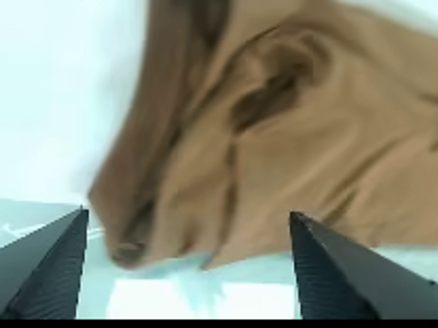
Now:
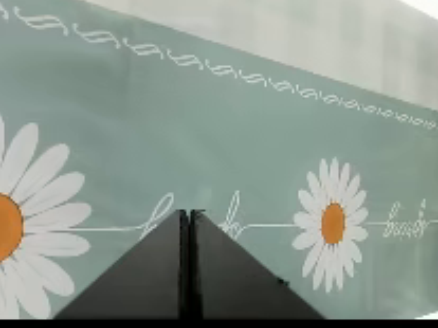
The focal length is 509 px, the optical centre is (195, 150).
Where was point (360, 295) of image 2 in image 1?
out of view
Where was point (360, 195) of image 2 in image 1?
out of view
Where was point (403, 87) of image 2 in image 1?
out of view
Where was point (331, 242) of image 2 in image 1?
out of view
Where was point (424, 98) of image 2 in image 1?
out of view
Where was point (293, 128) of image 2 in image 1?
out of view
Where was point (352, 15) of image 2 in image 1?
out of view
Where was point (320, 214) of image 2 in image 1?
out of view
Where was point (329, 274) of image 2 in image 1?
out of view
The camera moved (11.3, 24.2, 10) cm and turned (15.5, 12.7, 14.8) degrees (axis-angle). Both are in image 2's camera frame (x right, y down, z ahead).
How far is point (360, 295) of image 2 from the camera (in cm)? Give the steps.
Match in image 1: out of view, so can't triangulate
Estimated depth ≈ 49.8 cm
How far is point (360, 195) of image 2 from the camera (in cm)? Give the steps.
Match in image 1: out of view, so can't triangulate
Estimated depth ≈ 50.0 cm
